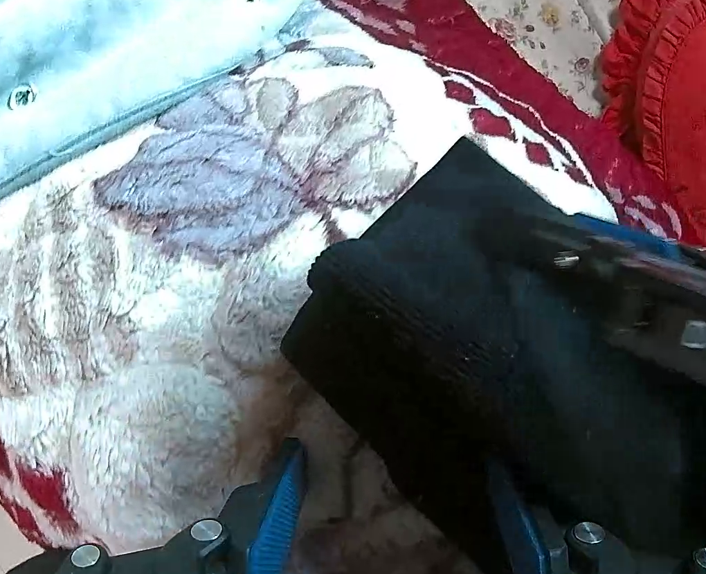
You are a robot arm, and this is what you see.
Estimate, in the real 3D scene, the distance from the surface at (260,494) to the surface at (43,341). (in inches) 3.8 in
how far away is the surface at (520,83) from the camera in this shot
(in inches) 10.6 in
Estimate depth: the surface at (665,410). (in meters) 0.119 m
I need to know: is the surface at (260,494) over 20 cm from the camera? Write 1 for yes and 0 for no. 0
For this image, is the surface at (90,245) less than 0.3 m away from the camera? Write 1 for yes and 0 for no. 1
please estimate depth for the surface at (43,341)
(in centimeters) 11.8 cm
